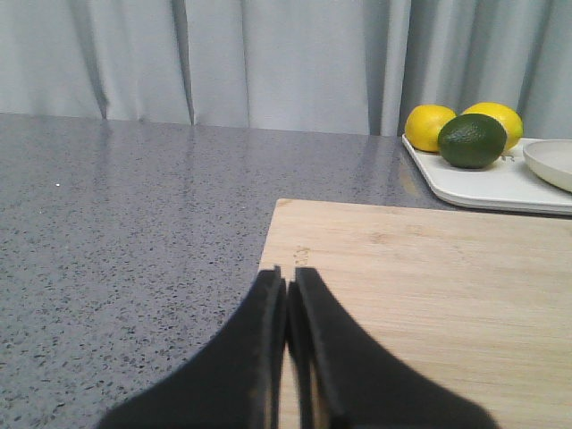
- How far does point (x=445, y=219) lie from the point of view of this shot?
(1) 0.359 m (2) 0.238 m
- 1
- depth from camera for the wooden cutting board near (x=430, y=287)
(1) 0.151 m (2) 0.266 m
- 2
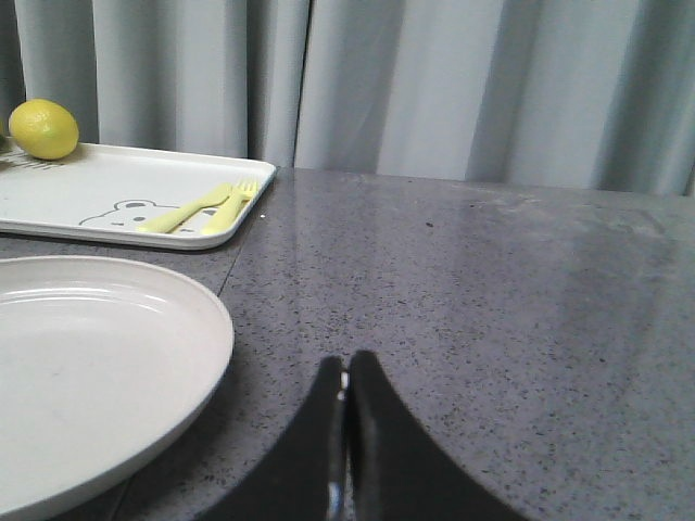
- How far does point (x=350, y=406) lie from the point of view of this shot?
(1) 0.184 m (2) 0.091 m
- 2
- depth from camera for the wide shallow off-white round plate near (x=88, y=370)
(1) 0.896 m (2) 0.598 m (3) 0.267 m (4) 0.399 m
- 3
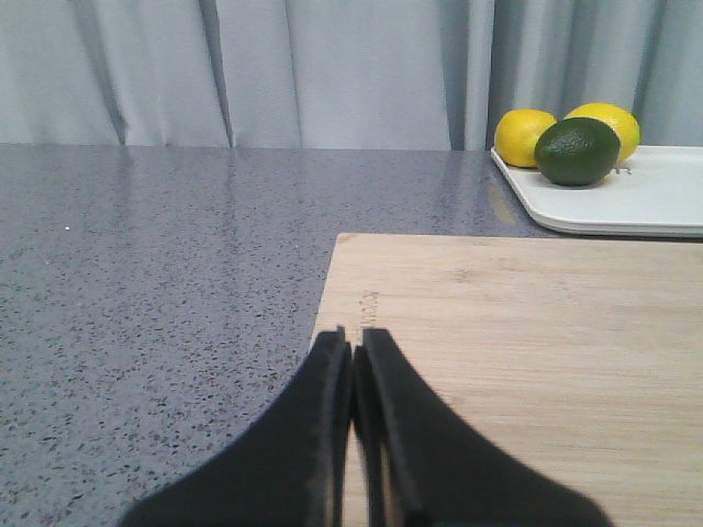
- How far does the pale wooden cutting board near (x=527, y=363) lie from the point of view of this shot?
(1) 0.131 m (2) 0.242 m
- 2
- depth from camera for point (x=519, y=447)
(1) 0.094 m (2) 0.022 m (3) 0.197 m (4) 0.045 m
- 3
